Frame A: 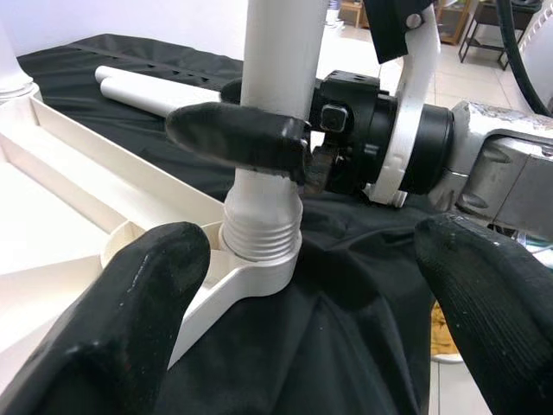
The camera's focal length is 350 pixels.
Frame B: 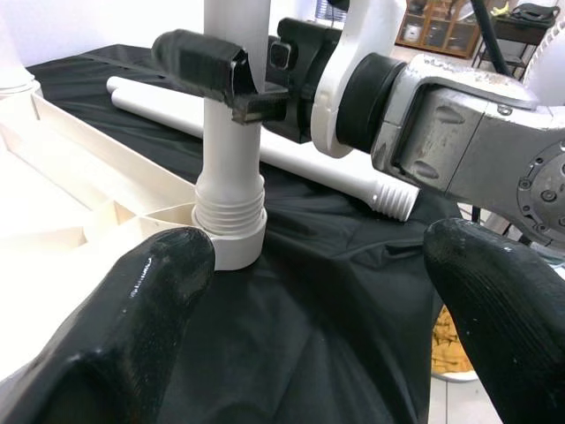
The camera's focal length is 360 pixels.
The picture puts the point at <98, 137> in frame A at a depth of 291 mm.
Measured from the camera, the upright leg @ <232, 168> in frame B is 219 mm away.
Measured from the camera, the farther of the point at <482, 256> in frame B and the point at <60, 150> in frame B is the point at <60, 150> in frame B.
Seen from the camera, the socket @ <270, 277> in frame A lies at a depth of 209 mm.
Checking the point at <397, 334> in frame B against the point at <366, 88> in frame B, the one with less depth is the point at <366, 88> in frame B.
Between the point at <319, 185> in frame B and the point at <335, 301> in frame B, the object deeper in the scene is the point at <319, 185> in frame B.
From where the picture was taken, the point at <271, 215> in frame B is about 314 mm away.
